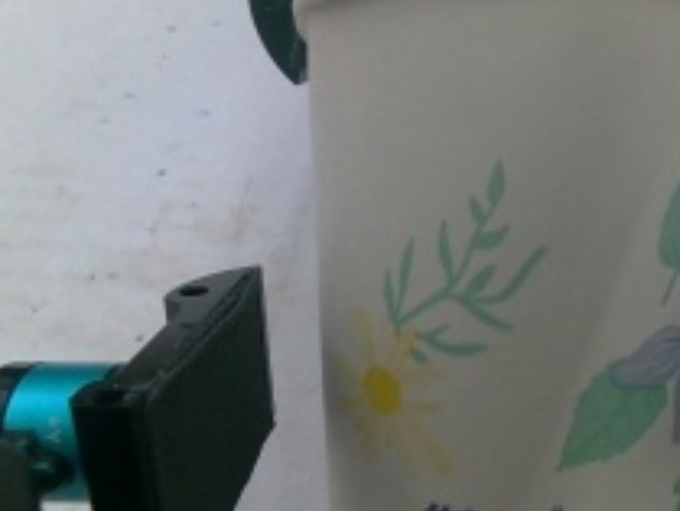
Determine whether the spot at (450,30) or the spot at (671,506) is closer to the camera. The spot at (450,30).
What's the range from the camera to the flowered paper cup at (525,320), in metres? 0.068 metres.
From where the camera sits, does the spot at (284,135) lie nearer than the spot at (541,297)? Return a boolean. False
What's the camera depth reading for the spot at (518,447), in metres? 0.088 metres.
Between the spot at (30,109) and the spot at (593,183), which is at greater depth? The spot at (30,109).
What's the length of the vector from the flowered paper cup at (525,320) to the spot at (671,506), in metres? 0.050 metres.
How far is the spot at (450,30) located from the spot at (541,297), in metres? 0.026 metres.
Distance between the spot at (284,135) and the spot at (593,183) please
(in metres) 0.225 metres.
